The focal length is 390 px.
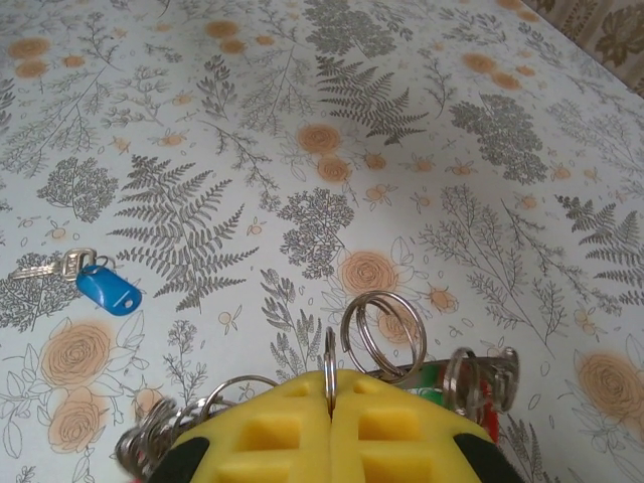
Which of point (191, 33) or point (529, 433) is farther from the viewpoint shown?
point (191, 33)

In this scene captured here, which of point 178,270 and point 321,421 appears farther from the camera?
point 178,270

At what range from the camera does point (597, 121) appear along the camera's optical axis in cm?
41.2

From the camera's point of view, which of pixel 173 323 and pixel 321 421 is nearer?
pixel 321 421

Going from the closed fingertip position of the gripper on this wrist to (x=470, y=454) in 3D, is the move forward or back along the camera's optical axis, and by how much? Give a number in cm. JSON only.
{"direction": "back", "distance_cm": 3.6}

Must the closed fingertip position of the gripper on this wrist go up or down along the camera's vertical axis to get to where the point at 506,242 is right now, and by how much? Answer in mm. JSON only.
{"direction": "up", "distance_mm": 35}

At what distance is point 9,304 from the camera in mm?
253

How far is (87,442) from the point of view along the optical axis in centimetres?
21.2

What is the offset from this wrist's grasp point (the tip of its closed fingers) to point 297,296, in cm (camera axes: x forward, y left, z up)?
(17.9, 2.0, -0.2)

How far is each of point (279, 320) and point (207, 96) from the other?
24.9 centimetres

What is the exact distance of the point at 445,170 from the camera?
1.157 feet

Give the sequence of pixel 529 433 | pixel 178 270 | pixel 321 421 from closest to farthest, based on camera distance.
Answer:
pixel 321 421, pixel 529 433, pixel 178 270

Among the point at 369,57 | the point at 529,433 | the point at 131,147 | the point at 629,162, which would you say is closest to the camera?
the point at 529,433

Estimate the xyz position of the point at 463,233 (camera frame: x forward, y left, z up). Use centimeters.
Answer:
(31.3, -11.1, 0.6)

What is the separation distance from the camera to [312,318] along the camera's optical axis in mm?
263

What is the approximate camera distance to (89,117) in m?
0.358

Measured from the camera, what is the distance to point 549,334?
0.882ft

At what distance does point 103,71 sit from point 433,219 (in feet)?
1.180

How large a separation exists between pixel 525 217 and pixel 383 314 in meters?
0.158

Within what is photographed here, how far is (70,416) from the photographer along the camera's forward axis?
8.62 inches

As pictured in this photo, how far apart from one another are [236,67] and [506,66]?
31.2cm

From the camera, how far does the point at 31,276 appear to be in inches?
10.43

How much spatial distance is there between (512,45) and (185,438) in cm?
57.0

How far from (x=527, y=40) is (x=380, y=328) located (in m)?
0.453

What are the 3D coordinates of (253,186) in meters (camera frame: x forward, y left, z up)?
(0.325, 0.059, 0.045)

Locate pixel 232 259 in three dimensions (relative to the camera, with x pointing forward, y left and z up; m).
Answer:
(0.284, 0.067, -0.013)

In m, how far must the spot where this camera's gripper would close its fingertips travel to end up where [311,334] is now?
0.166
